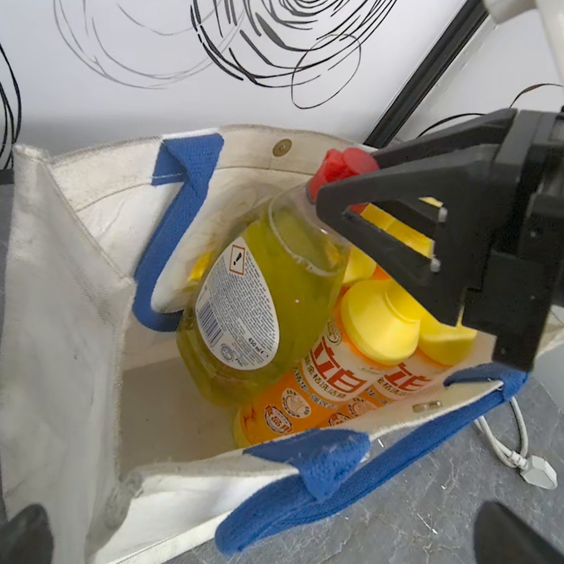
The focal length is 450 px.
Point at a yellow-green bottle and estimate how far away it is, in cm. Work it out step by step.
Location: (263, 300)
Endpoints: (236, 235), (332, 311)
Size in pixels = sqrt((332 - 236)**2 + (311 - 235)**2) = 122 px
Actual size ~ 7.6 cm
Distance from the camera = focal length * actual size / size in pixels = 450 * 7.6 / 122 = 28.0 cm
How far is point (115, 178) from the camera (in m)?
0.219
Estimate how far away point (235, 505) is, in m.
0.194
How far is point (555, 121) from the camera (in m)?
0.182
